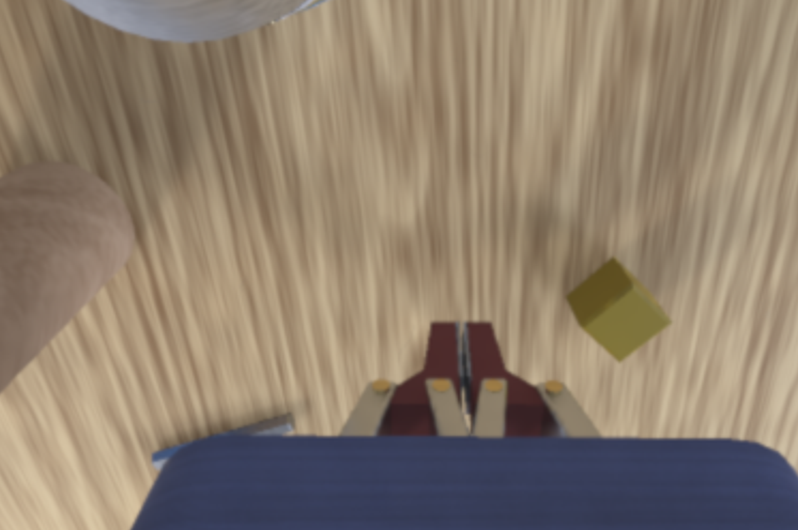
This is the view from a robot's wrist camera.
To aim at the block at <617, 310>, where should the TCP go, across and up or down? right: 4.9 centimeters and up: 0.7 centimeters
Sideways adjustment for the surface at <336, 142>? left: 3.7 centimeters
displacement to the driver bit at <255, 428>, fingertip origin, gripper axes left: 7.5 centimeters, down: 5.2 centimeters and forward: 1.5 centimeters
